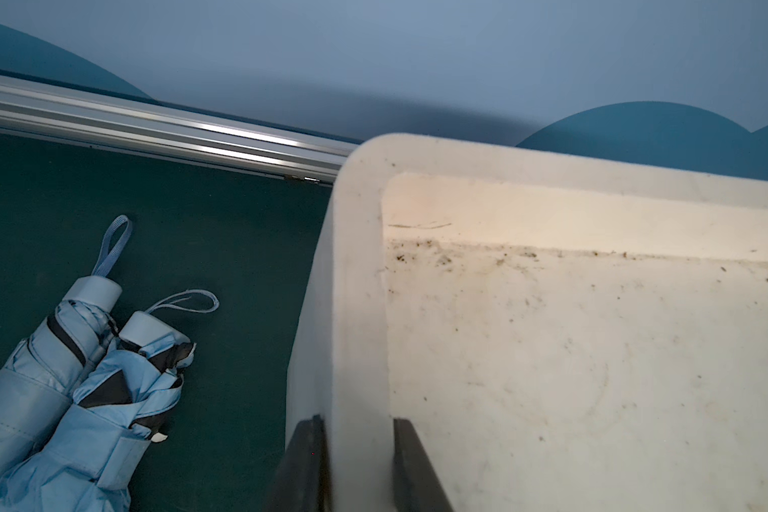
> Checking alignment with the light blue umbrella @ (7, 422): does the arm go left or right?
left
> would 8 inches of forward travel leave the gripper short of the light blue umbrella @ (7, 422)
no
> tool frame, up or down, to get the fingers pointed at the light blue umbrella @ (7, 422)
down
